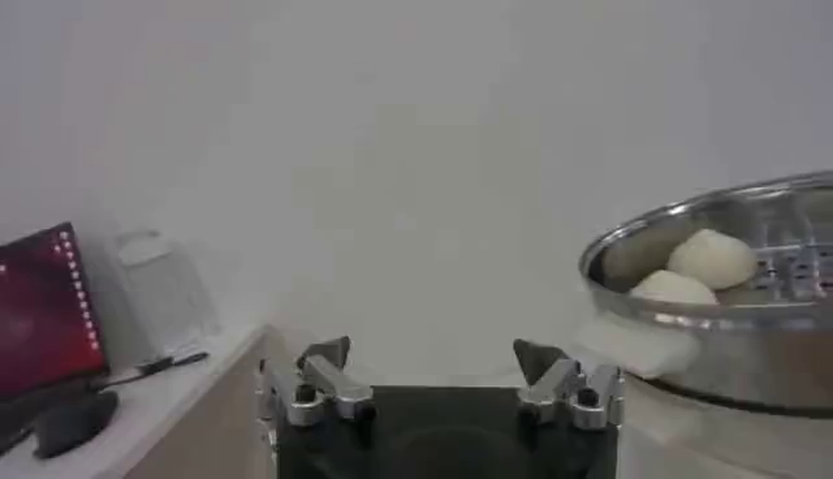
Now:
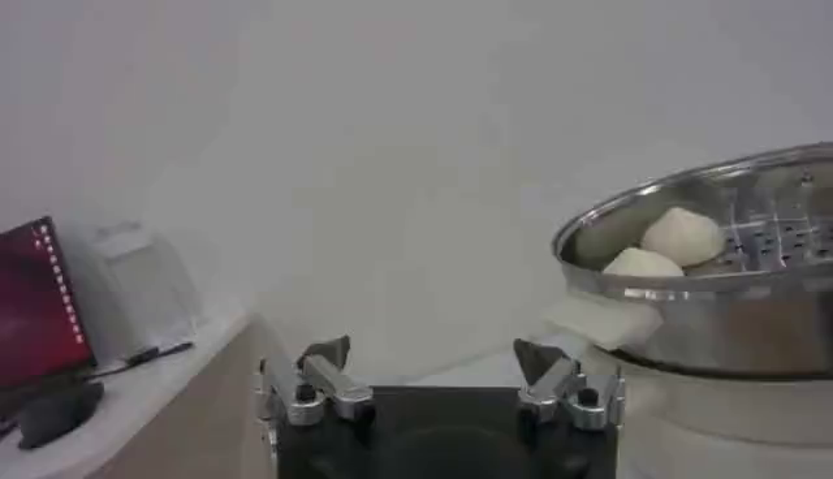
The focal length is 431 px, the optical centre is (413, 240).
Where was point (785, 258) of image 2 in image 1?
[824, 285]
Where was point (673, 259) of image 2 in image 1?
[704, 283]
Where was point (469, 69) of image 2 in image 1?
[491, 84]
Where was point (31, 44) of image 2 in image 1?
[61, 54]
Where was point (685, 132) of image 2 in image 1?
[711, 150]
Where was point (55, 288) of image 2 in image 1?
[72, 294]
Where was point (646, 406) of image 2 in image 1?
[682, 436]
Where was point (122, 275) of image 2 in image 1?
[140, 283]
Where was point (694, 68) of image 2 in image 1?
[721, 86]
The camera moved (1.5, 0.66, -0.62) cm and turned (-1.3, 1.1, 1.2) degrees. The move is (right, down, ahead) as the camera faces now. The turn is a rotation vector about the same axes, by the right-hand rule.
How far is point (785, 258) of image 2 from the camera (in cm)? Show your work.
Same point in image 1: (824, 285)
Lens distortion: small
Without the rotation = (824, 285) rotated by (1.3, -1.1, -1.2) degrees = (808, 266)
Disparity in x = 808 - 785 = 23 px
Pixels from centre = 808 - 413 = 395 px
Depth = (focal length * move right - pixels from centre * move ahead) / disparity = (431 * 1.5 - 395 * (-0.62)) / 23 = (646.5 - (-244.9)) / 23 = 891.4 / 23 = 38.8 cm
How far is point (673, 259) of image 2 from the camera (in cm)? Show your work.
Same point in image 1: (704, 283)
Lens distortion: small
Without the rotation = (704, 283) rotated by (1.3, -1.1, -1.2) degrees = (692, 267)
Disparity in x = 692 - 673 = 19 px
Pixels from centre = 692 - 413 = 279 px
Depth = (focal length * move right - pixels from centre * move ahead) / disparity = (431 * 1.5 - 279 * (-0.62)) / 19 = (646.5 - (-172.98)) / 19 = 819.48 / 19 = 43.1 cm
